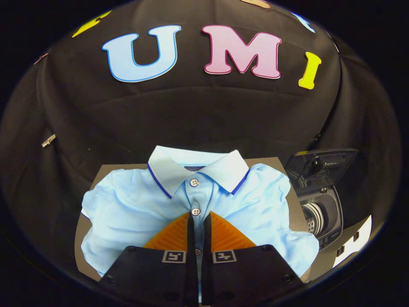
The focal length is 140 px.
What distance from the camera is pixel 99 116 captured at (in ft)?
1.776

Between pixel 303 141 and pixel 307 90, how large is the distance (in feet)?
1.486

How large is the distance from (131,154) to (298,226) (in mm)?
864

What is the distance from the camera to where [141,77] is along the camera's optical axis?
45.8 cm

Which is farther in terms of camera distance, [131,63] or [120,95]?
[120,95]

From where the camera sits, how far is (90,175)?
78.1 centimetres

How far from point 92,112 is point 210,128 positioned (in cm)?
63.7

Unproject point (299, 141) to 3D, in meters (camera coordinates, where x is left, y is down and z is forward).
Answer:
(-0.694, -0.110, 0.852)

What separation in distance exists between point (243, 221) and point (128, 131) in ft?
2.360

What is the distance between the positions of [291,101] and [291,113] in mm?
86

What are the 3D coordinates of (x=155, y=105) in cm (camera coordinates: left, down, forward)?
(22.1, -25.2, 58.0)

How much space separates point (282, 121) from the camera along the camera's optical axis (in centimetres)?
71.9

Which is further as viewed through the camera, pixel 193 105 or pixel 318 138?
pixel 318 138

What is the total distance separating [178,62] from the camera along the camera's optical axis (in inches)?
17.40

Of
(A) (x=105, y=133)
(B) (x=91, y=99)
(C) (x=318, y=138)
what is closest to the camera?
(B) (x=91, y=99)

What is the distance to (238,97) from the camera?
1.973 ft

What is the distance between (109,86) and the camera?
1.452 feet

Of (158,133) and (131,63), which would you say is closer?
(131,63)

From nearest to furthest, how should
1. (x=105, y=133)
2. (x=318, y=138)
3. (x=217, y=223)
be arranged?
(x=217, y=223)
(x=105, y=133)
(x=318, y=138)

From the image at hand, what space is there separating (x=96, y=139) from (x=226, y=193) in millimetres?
840

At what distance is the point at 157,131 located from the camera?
0.685 m

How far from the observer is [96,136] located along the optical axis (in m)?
0.628

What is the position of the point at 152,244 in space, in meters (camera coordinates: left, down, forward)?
(0.037, 0.073, 0.072)
